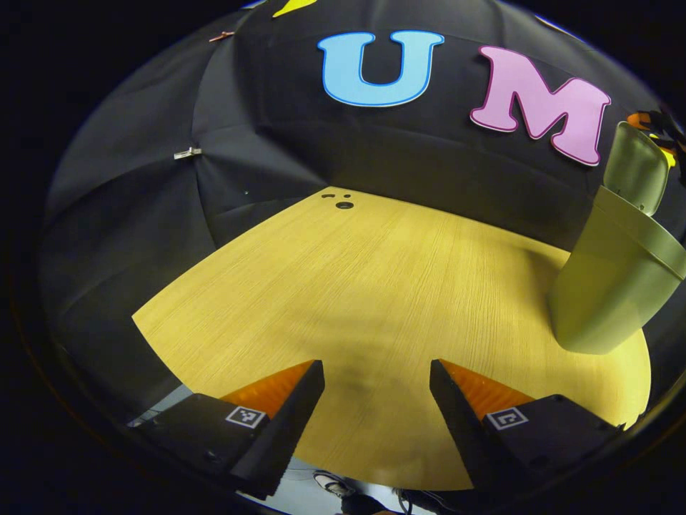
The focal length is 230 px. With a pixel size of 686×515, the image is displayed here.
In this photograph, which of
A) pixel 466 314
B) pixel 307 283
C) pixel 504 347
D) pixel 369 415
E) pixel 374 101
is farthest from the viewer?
pixel 374 101

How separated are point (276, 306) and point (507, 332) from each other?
15.50 inches

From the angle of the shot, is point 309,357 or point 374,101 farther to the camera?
point 374,101

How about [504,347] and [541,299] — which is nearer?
[504,347]

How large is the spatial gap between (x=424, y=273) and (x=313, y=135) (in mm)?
567

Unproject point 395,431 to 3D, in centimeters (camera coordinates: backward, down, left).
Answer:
(-18.7, 23.0, -5.1)

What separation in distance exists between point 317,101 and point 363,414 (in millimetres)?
791

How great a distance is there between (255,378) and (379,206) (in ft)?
2.011

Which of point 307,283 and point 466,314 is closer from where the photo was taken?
point 466,314

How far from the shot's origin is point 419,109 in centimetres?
43.4

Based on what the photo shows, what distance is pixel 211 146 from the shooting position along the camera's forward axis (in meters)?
0.586

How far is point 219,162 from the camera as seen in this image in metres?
0.629

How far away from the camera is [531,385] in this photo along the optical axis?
0.199m

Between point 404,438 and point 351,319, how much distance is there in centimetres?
21.2

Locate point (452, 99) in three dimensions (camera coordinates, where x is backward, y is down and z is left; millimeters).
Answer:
(-373, -433, -239)

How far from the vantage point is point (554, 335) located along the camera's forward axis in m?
0.258

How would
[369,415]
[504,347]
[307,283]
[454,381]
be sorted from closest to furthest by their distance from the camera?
[454,381]
[369,415]
[504,347]
[307,283]

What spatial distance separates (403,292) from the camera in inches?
15.15

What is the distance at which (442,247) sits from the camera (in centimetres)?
49.9

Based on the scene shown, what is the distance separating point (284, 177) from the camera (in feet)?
2.412

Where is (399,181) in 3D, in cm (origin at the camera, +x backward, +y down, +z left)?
(-62.6, -25.7, -16.1)

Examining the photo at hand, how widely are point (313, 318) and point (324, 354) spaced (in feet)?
0.232

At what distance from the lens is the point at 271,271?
0.434m
